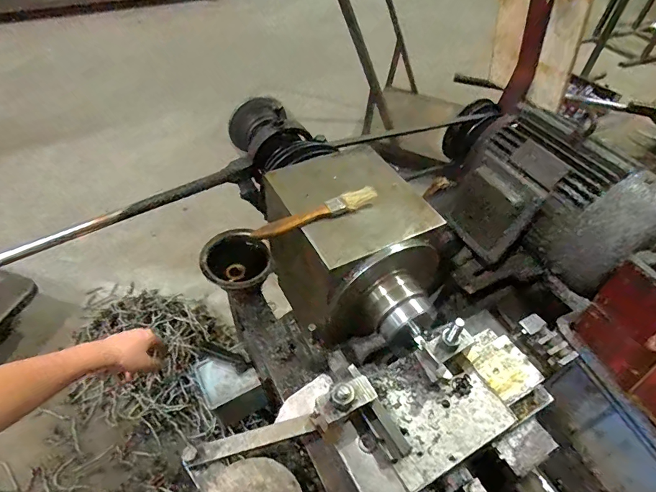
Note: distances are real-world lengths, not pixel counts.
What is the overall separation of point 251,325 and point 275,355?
74mm

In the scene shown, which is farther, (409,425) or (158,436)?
(158,436)

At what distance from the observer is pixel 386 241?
431mm

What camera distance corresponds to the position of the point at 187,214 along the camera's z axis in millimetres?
1907

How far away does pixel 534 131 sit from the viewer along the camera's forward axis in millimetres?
623

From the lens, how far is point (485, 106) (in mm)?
731

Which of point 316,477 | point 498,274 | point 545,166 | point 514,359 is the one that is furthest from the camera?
point 498,274

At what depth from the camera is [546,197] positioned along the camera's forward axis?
580 millimetres

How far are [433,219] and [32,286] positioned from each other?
142.5 cm

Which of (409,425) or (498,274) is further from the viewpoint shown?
(498,274)

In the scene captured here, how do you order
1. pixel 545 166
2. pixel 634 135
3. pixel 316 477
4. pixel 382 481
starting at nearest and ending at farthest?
pixel 382 481 → pixel 316 477 → pixel 545 166 → pixel 634 135

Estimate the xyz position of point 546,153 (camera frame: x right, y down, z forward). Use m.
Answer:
(0.327, -0.139, 0.599)

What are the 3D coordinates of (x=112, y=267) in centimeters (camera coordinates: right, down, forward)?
(-94.5, 9.4, 175.9)

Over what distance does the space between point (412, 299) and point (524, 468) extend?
21.8 cm

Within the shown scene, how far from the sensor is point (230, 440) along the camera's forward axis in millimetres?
404

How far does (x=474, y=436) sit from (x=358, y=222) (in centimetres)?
24.7

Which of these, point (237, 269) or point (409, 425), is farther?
point (237, 269)

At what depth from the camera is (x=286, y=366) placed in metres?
0.67

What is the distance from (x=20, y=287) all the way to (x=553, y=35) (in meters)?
1.65

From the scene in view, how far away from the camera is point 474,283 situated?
0.70 metres

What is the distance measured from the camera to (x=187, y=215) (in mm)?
1914

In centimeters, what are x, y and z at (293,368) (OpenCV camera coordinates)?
(-5.7, 20.2, 66.2)

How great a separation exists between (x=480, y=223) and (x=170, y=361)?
3.410ft
